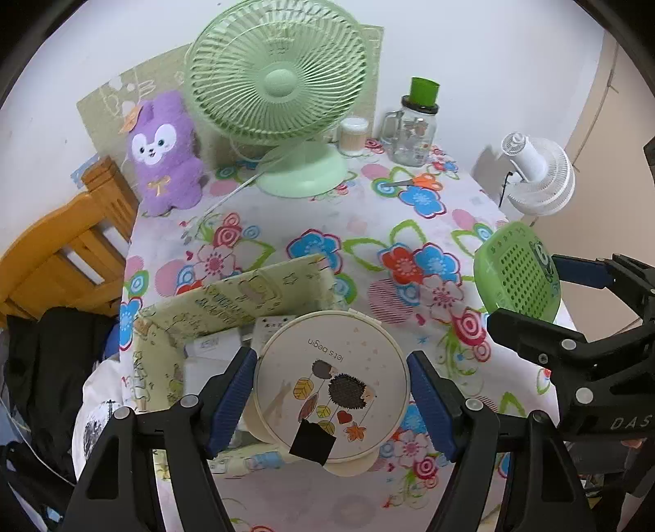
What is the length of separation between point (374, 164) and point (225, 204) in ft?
0.962

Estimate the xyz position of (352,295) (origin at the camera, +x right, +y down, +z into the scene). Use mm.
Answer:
(28, 12, 310)

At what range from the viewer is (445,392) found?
0.263ft

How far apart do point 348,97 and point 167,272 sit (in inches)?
13.74

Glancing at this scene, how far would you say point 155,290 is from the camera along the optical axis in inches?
12.17

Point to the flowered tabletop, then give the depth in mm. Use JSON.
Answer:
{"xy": [360, 229], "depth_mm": 365}

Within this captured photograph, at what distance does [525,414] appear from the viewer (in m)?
0.225

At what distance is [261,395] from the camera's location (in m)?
0.105

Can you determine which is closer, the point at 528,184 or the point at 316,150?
the point at 316,150

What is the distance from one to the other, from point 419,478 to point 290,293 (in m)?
0.248

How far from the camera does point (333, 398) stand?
0.105 m

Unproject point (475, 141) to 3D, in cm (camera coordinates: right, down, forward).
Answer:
(46.2, -45.9, 60.8)

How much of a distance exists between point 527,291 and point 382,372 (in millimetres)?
99

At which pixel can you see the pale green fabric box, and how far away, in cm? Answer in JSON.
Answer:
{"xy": [229, 303], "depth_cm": 22.6}

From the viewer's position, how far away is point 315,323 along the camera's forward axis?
0.118 meters

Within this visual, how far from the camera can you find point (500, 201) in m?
0.648

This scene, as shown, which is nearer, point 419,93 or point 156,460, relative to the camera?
point 156,460

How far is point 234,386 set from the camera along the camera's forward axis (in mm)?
86

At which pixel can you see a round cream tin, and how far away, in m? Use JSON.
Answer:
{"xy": [332, 385], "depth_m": 0.107}
